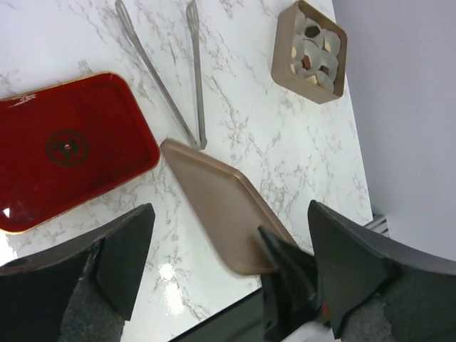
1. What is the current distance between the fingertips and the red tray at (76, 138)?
35.9 centimetres
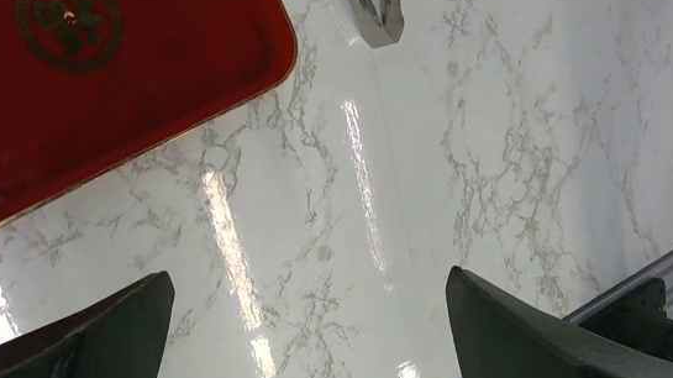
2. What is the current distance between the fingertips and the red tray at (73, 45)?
21.8 centimetres
